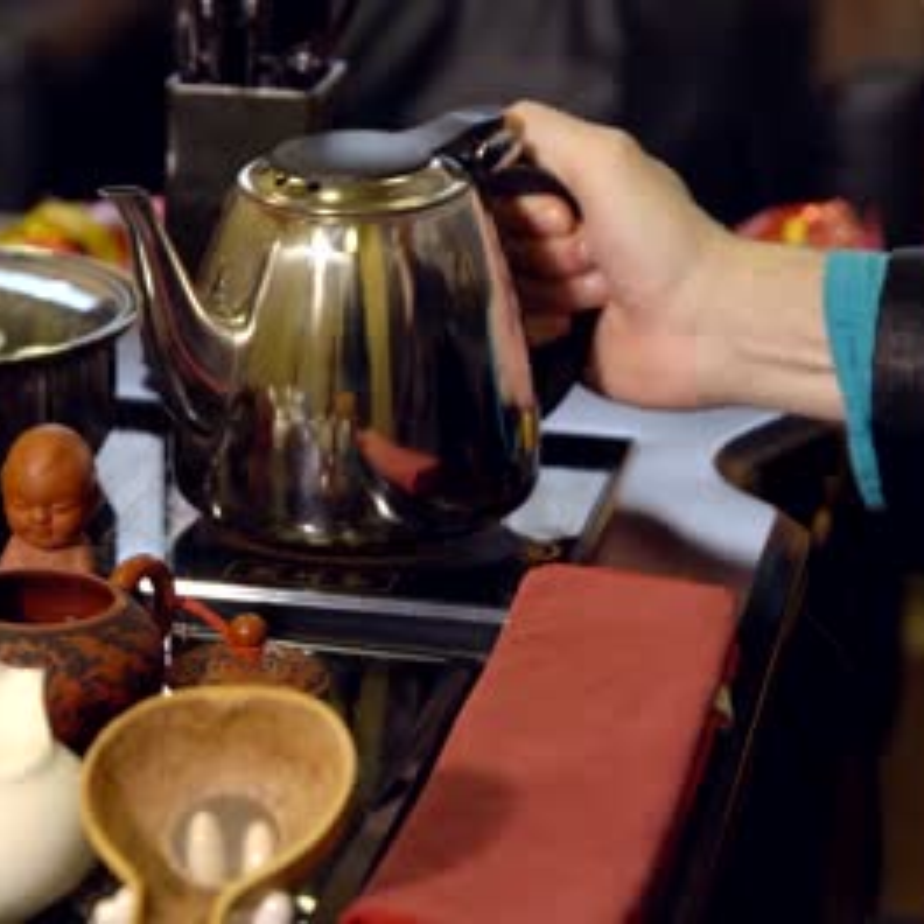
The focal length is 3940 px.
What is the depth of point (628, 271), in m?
1.739
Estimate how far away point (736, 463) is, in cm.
168.5
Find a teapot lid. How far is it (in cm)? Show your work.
Position in the image: (379, 166)
Edges: (246, 187), (509, 141)
Size in pixels = √((509 - 246)² + (187 - 141)²) = 267 px
Real size ≈ 10.3 cm
Depth = focal length · real size / size in pixels = 3940 · 10.3 / 267 = 152.0 cm
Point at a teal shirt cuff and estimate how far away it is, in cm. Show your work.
Position in the image: (855, 355)
Edges: (848, 253), (866, 505)
Size in pixels = √((866 - 848)² + (505 - 253)²) = 253 px
Real size ≈ 10.5 cm
Depth = focal length · real size / size in pixels = 3940 · 10.5 / 253 = 163.5 cm
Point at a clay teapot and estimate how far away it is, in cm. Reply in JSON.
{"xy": [54, 638], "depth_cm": 136.1}
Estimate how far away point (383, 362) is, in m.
1.518
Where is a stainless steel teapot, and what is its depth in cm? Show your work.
Position in the image: (348, 341)
Edges: (341, 547), (351, 131)
Size in pixels = √((351 - 341)² + (547 - 131)²) = 416 px
Real size ≈ 16.2 cm
Depth = focal length · real size / size in pixels = 3940 · 16.2 / 416 = 153.4 cm
